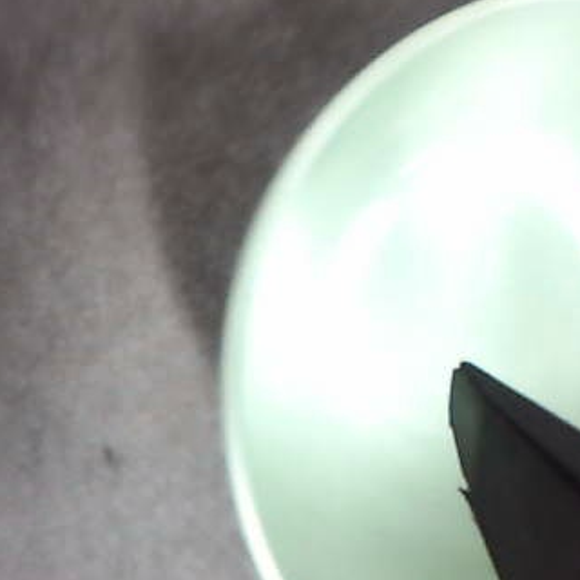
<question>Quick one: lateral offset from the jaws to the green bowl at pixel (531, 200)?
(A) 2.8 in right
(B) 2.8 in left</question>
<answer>A</answer>
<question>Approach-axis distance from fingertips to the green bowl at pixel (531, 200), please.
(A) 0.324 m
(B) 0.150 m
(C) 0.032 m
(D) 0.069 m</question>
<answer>D</answer>
